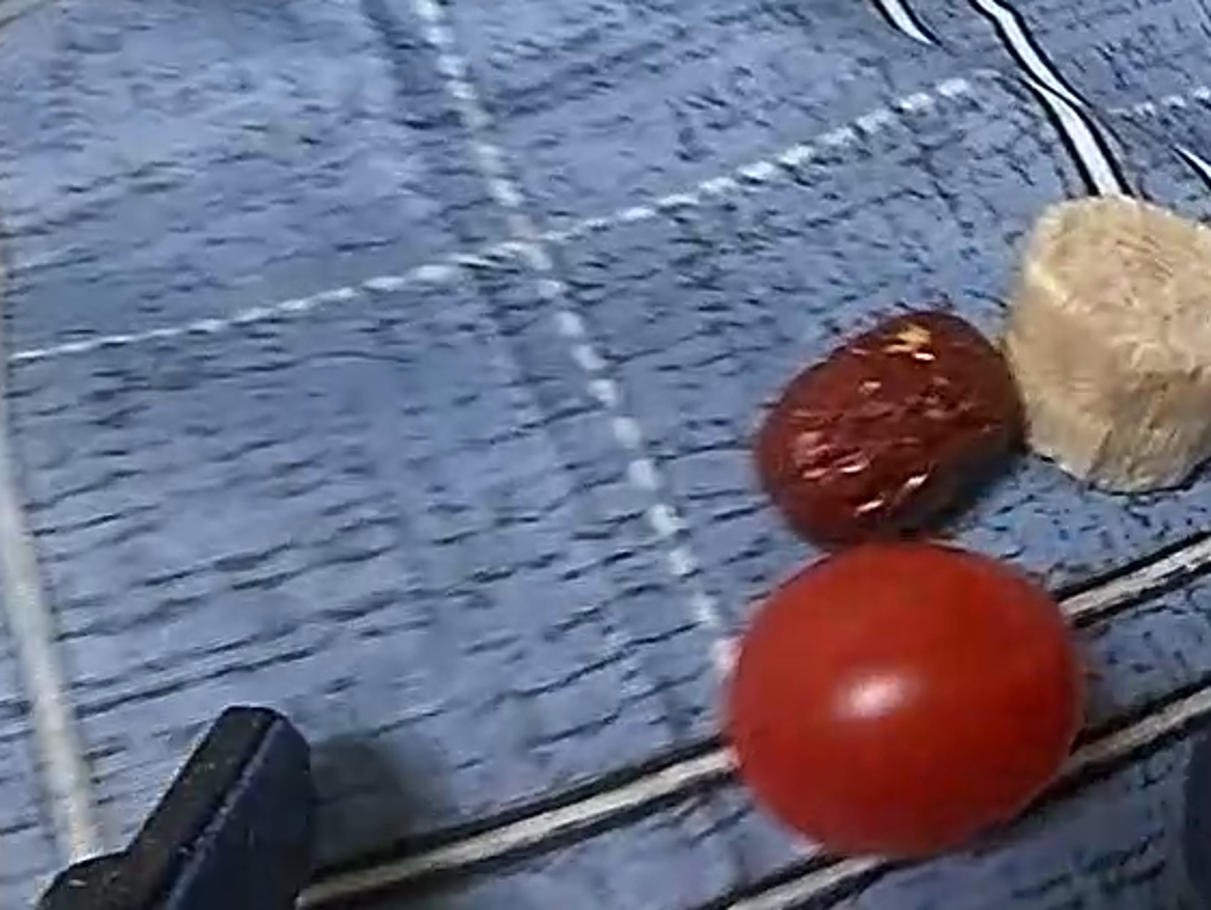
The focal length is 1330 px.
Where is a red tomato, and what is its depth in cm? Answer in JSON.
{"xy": [908, 680], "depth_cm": 10.8}
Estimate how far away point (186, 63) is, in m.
0.172
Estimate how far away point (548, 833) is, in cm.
12.1
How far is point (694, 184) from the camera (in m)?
0.167
